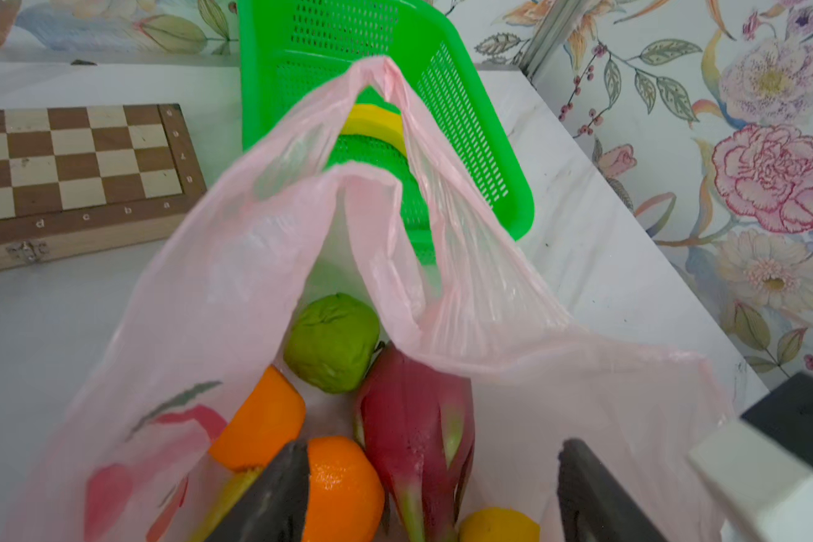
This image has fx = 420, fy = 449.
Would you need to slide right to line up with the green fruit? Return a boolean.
False

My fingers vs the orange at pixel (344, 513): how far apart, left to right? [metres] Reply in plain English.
Measured sideways from the fingers, the position of the orange at pixel (344, 513) is 0.052 meters left.

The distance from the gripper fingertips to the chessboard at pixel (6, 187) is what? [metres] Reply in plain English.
The Euclidean distance from the gripper fingertips to the chessboard is 0.375 meters.

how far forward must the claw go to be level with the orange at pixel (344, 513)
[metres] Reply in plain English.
Along the tool axis, the orange at pixel (344, 513) sits beyond the tool tip by 0.091 meters.

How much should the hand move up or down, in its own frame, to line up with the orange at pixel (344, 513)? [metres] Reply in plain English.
The gripper's vertical error to the orange at pixel (344, 513), expressed in its own frame, is 0.166 meters down.

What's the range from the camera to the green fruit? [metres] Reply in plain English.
From the viewpoint of this photo, the green fruit is 0.305 meters away.

